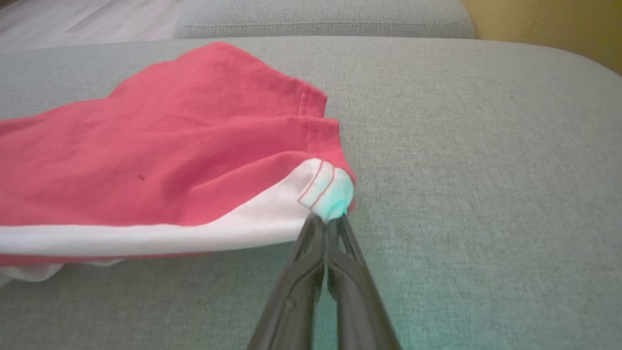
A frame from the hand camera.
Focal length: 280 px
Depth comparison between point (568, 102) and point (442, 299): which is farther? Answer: point (568, 102)
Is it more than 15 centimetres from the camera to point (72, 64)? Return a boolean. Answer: true
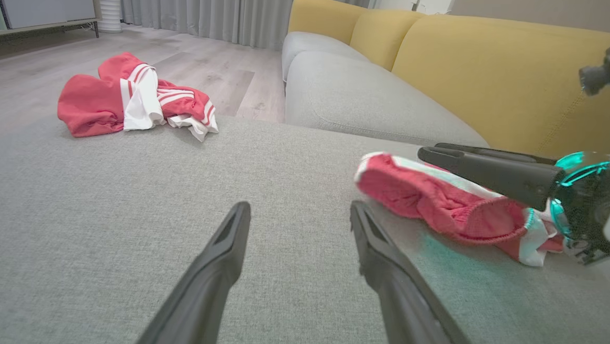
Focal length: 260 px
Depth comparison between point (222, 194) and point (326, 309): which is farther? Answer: point (222, 194)
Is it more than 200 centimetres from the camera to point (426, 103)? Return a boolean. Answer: false
